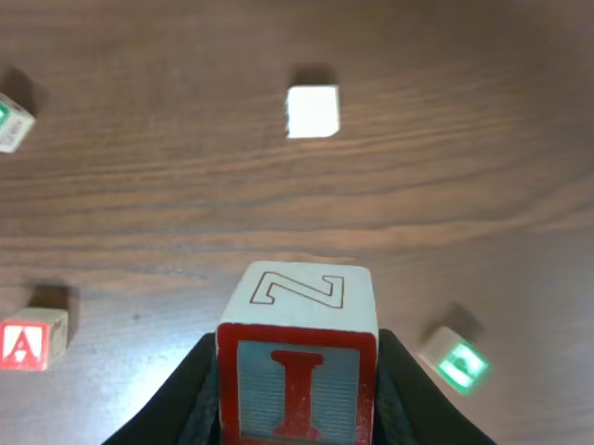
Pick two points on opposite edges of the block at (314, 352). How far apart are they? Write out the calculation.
True span ≈ 2.9 cm
Endpoints: (218, 352), (377, 352)
Span in pixels = 377 − 218 = 159 px
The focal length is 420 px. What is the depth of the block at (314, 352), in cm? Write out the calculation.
Depth = focal length × true span ÷ span in pixels = 420 × 2.9 ÷ 159 = 7.7 cm
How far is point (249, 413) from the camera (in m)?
0.080
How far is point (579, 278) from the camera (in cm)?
32.4
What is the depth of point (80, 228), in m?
0.294
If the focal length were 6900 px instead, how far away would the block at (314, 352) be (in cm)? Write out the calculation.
Depth = focal length × true span ÷ span in pixels = 6900 × 2.9 ÷ 159 = 125.8 cm
